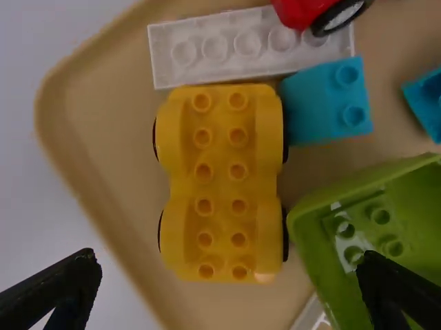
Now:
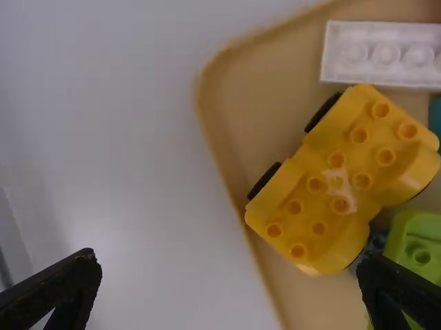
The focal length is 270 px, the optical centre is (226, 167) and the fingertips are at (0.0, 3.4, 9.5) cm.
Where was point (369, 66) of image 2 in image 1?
[205, 63]
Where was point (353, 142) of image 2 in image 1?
[202, 146]
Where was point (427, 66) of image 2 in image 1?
[259, 52]
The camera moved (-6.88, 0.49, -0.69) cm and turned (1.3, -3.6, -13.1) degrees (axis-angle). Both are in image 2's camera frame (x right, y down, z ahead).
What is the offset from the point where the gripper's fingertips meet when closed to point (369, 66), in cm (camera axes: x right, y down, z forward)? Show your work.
Match in image 1: (205, 63)
Lens distortion: small
Without the rotation = (205, 63) rotated by (-1.3, 3.6, 13.1) degrees = (245, 70)
Disparity in x = 245 - 369 = -124 px
Pixels from centre = 245 - 226 = 19 px
Depth = (focal length * move right - pixels from centre * move ahead) / disparity = (270 * (-6.88) - 19 * (-0.69)) / (-124) = (-1857.6 - (-13.11)) / (-124) = -1844.49 / (-124) = 14.9 cm
Right of the camera ≈ 8.0 cm
Down from the camera ≈ -5.7 cm
Offset = (right, down, depth) - fingertips = (8.0, -5.7, 14.9) - (0.0, 3.4, 9.5) = (8.0, -9.1, 5.4) cm
Would the fingertips close on that exact spot? no
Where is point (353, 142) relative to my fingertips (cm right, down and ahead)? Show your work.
Match in image 1: (202, 146)
Lens distortion: small
Without the rotation = (202, 146) rotated by (-1.3, 3.6, 13.1) degrees = (224, 149)
Disparity in x = 224 - 353 = -129 px
Pixels from centre = 224 - 226 = -2 px
Depth = (focal length * move right - pixels from centre * move ahead) / disparity = (270 * (-6.88) - (-2) * (-0.69)) / (-129) = (-1857.6 - 1.38) / (-129) = -1858.98 / (-129) = 14.4 cm
Right of the camera = (x - centre x) * depth / focal length = (353 - 226) * 14.4 / 270 = 6.8 cm
Down from the camera = (y - centre y) * depth / focal length = (142 - 167) * 14.4 / 270 = -1.3 cm
Offset = (right, down, depth) - fingertips = (6.8, -1.3, 14.4) - (0.0, 3.4, 9.5) = (6.8, -4.7, 4.9) cm
Would the fingertips close on that exact spot? no
